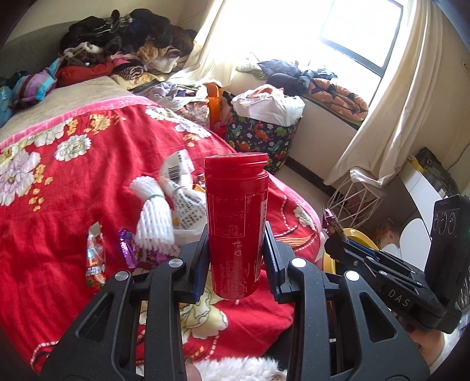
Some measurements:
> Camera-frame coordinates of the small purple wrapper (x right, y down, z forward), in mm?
-128, 75, 179
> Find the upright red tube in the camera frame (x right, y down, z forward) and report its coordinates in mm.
1, 17, 85
